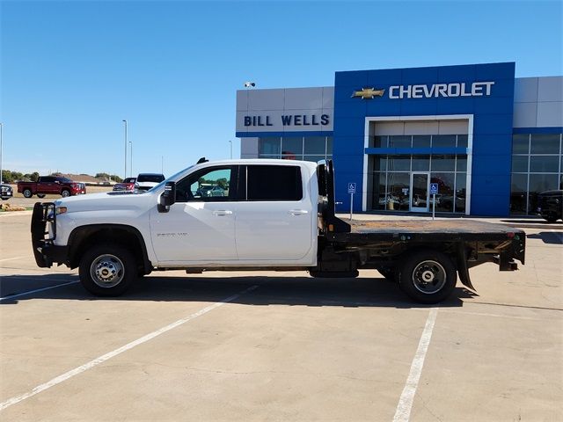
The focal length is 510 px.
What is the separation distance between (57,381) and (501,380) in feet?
12.9

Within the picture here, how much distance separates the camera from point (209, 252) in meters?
7.42

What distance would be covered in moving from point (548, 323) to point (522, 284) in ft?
9.16

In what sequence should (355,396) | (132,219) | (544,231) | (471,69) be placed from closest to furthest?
(355,396) < (132,219) < (544,231) < (471,69)

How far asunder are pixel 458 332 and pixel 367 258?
195cm

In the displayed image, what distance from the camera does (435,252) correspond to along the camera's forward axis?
7375mm

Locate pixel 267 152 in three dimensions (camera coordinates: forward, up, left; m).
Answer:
(34.72, 4.00, 0.93)

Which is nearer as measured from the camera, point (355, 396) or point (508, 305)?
point (355, 396)

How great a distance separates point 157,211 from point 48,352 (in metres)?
2.71

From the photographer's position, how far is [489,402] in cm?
410

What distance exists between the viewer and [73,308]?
276 inches

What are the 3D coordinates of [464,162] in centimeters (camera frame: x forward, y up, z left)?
(2988, 287, -1073)

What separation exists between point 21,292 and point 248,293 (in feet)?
11.7

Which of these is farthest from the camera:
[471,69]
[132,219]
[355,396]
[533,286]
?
[471,69]

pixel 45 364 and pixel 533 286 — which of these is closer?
pixel 45 364

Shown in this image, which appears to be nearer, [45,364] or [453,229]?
[45,364]

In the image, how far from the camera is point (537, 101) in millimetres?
28516

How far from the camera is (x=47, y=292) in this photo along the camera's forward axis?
26.3ft

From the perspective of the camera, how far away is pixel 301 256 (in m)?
7.43

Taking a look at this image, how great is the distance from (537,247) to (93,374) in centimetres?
1353

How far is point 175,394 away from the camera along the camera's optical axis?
4.16 meters

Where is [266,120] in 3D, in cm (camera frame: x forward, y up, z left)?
(3431, 615, 98)

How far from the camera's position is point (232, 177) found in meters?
7.58
